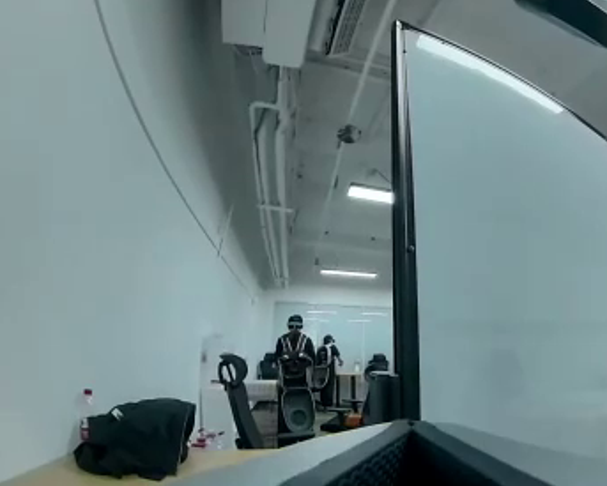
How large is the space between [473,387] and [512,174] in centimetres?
29.1

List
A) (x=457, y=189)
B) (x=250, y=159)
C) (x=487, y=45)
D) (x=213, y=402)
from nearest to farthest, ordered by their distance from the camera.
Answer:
1. (x=457, y=189)
2. (x=487, y=45)
3. (x=213, y=402)
4. (x=250, y=159)

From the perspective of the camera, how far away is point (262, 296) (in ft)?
13.730

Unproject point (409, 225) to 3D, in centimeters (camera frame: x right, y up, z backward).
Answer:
(10.0, 1.9, -24.4)

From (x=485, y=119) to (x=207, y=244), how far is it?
2.530 meters

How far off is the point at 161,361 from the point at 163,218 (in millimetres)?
873

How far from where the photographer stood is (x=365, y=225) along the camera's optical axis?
174.66 inches

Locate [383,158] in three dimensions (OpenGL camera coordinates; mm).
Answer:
(915, 1065, -3169)

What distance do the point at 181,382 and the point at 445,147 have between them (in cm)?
224.1

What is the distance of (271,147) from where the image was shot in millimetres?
2407

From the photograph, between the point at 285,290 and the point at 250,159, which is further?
the point at 285,290

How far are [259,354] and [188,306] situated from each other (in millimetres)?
2058

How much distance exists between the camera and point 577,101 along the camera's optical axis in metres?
1.520

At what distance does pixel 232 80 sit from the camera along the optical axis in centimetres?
232.5

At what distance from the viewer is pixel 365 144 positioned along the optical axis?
9.966ft

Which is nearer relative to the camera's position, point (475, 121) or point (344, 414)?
point (475, 121)

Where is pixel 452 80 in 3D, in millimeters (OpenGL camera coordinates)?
(208, 269, -353)

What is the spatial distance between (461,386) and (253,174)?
11.396ft

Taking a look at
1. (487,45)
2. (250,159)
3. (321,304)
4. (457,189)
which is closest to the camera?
(457,189)

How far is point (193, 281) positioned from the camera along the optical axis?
7.468ft

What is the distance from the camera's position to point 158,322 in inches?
65.32

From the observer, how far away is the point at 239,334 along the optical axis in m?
3.894
